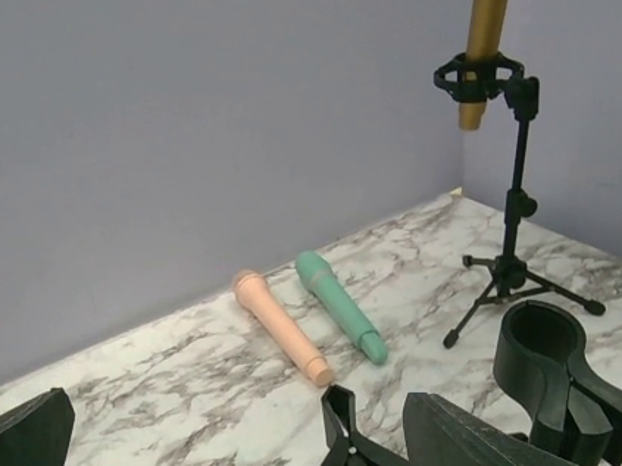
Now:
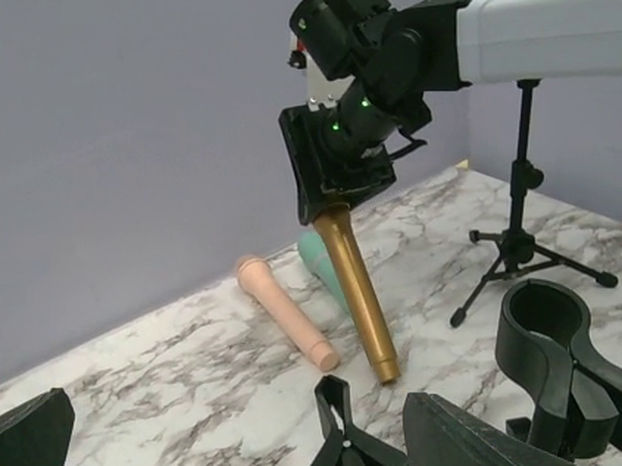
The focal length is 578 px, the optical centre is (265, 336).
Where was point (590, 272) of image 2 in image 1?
[579, 300]
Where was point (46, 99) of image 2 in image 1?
[57, 109]
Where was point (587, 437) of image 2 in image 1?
[582, 451]
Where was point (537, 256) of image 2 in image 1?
[528, 282]
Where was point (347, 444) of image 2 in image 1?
[353, 451]
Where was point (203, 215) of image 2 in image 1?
[204, 229]
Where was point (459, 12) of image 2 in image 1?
moved
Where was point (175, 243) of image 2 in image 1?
[175, 255]
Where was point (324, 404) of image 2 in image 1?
[330, 412]
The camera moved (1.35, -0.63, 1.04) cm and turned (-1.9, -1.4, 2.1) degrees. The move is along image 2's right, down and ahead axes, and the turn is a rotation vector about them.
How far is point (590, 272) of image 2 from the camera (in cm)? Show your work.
Same point in image 1: (579, 300)
Lens distortion: small
With the camera's turn undone = (579, 300) rotated by (1.9, 1.4, -2.1) degrees = (597, 268)
Disparity in x = 597 - 590 = 7 px, too small to triangulate
Depth by eye ~ 66.8 cm
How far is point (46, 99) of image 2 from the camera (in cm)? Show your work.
Same point in image 1: (57, 109)
Lens distortion: small
With the camera's turn undone = (57, 109) rotated by (1.9, 1.4, -2.1) degrees = (62, 96)
Disparity in x = 62 - 46 = 16 px
Pixels from centre = 62 - 265 = -203 px
Depth = (focal length * move right - pixels from centre * move ahead) / disparity = (578 * 1.35 - (-203) * 1.04) / 16 = (780.3 - (-211.12)) / 16 = 991.42 / 16 = 62.0 cm
